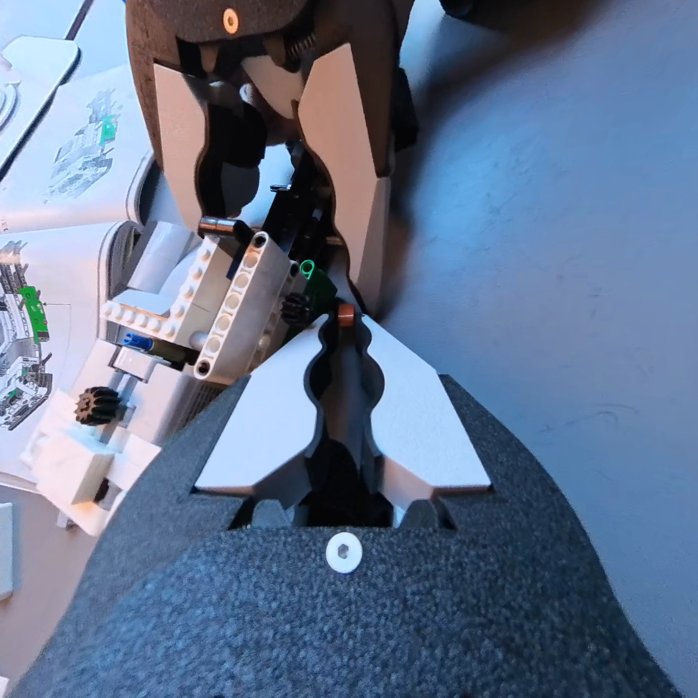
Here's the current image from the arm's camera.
(1) How far into the scene is the point at x=121, y=662, counting from the camera? (in centimetres) Number only.
Solution: 3.9
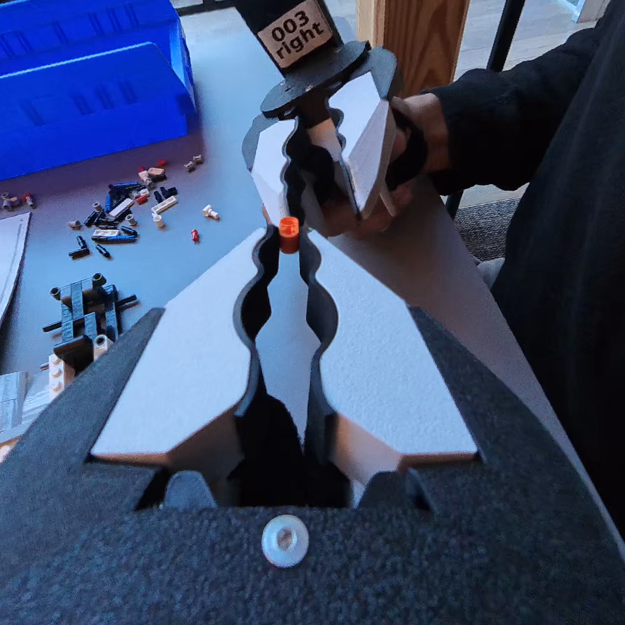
(2) How far into the scene is the point at x=172, y=148, counting from the camera? (in centimetres) Number only.
Solution: 39.4
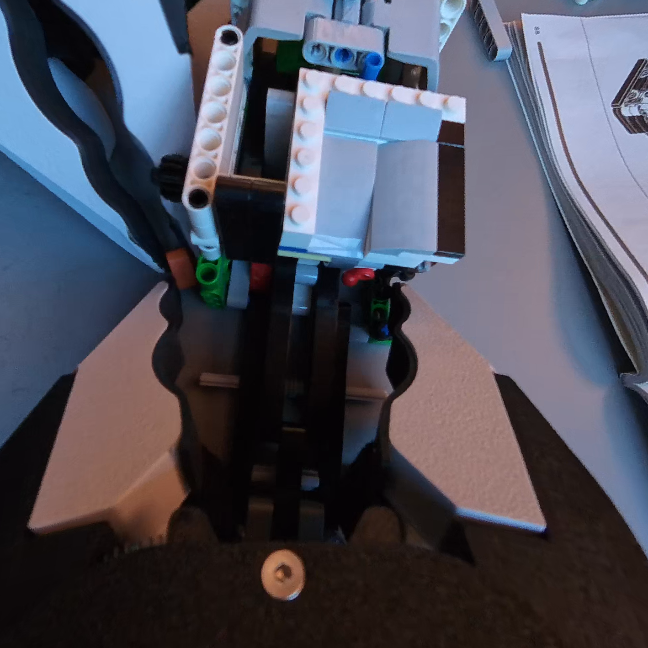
(3) How far into the scene is the point at x=647, y=323, counting from the camera? (in centimetres) Number only.
Solution: 15.4
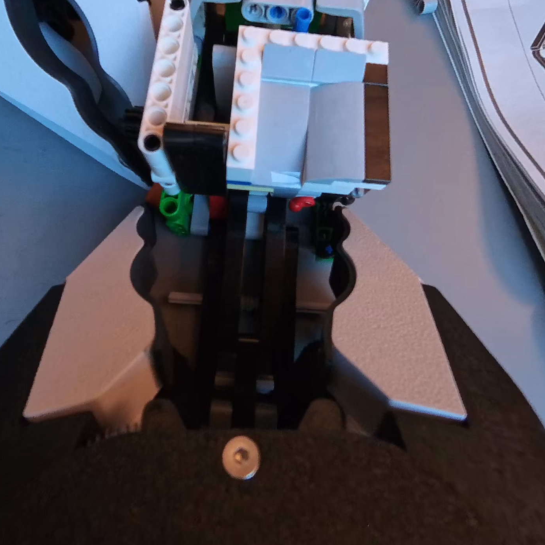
(4) How far into the scene is the point at x=517, y=69, counting from the camera? (in centimetres) Number only.
Solution: 17.2
